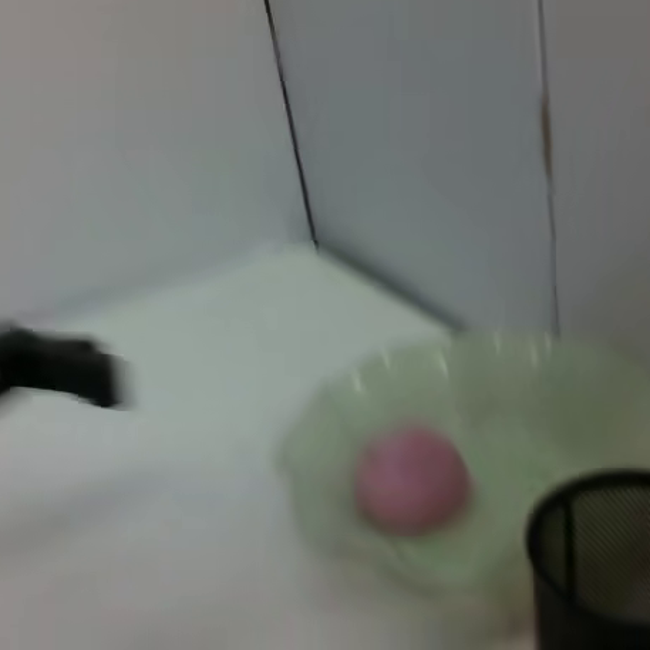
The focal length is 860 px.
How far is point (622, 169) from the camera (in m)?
0.450
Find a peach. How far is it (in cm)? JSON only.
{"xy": [411, 480], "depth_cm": 47.2}
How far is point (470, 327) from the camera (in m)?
0.670
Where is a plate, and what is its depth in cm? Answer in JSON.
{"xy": [596, 408], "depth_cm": 50.4}
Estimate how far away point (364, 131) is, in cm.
71.9
